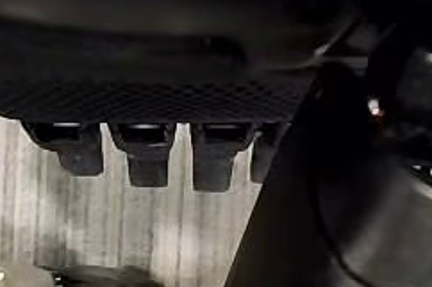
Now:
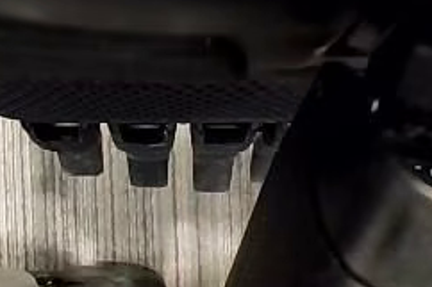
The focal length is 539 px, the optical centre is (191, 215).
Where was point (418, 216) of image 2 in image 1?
on the gripper
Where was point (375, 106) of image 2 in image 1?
on the gripper
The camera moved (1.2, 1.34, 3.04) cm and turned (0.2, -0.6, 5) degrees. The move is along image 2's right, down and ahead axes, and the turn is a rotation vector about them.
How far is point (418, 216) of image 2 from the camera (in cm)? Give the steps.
Same point in image 1: it moves with the camera, so can't triangulate
Estimated depth ≈ 6.3 cm
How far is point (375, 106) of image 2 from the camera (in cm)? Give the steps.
Same point in image 1: it moves with the camera, so can't triangulate
Estimated depth ≈ 6.7 cm
